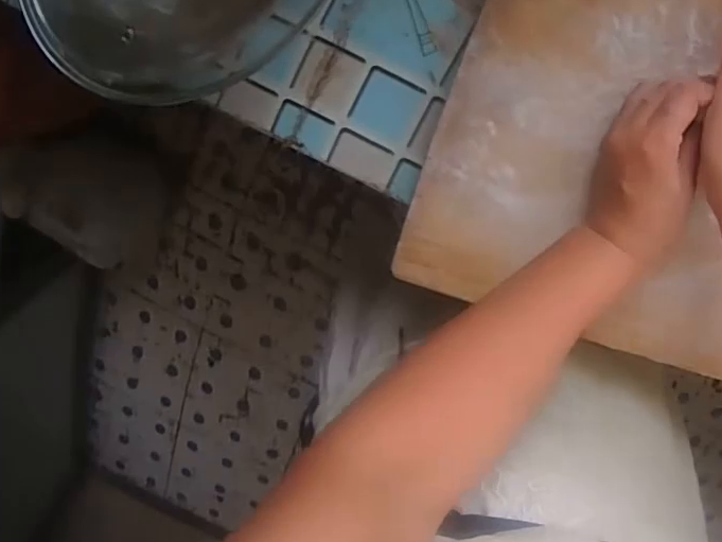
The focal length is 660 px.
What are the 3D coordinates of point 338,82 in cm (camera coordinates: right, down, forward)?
(-2.2, -13.3, 46.0)

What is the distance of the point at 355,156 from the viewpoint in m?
0.48

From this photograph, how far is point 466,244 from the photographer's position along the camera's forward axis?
1.495 feet

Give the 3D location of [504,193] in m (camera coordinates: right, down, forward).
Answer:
(0.098, -0.053, 0.440)

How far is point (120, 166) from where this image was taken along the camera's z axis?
1.16 meters

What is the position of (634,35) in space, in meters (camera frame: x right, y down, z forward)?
(0.170, -0.158, 0.382)

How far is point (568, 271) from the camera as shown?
1.190 ft

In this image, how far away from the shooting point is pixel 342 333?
2.316ft

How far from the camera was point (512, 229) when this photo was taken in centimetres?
44.5

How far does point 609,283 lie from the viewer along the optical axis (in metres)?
0.37

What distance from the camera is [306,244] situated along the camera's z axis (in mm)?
1345

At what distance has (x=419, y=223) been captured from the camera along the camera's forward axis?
0.46 m
